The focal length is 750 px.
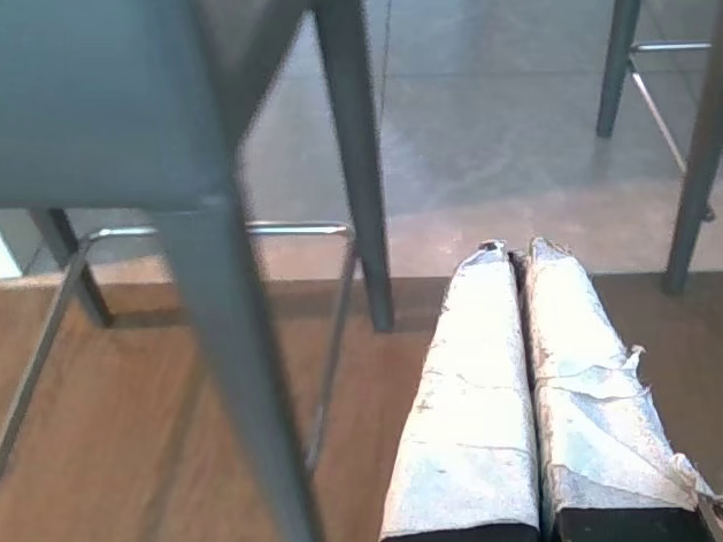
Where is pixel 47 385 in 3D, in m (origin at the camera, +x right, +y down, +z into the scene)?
(-0.392, 0.146, 0.984)

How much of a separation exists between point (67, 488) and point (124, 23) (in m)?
0.709

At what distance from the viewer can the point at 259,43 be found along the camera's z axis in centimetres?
40.1

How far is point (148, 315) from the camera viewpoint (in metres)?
1.061

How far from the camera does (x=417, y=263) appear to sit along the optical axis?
3.594 feet

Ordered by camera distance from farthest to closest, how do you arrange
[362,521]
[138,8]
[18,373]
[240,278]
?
[18,373]
[362,521]
[240,278]
[138,8]

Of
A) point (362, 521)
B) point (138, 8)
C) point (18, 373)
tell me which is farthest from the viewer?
point (18, 373)

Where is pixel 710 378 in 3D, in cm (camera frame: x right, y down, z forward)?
(44.0, 13.5, 88.9)

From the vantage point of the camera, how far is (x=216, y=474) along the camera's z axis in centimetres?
86.3

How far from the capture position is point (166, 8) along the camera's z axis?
0.967 ft

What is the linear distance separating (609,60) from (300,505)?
96.1 cm

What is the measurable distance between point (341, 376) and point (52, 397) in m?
0.361

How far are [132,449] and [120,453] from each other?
0.015 m

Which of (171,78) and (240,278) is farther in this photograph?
(240,278)

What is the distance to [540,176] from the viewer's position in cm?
122.4

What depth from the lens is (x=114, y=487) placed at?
0.865m

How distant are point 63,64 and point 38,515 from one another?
2.252 feet

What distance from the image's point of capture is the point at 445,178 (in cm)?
124.3

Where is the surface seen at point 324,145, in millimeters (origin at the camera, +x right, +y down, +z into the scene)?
(-60, -219, 1345)

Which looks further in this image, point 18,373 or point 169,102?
point 18,373

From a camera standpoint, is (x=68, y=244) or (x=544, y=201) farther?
(x=544, y=201)

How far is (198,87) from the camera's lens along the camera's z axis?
1.048 ft

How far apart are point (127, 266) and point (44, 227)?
0.221m
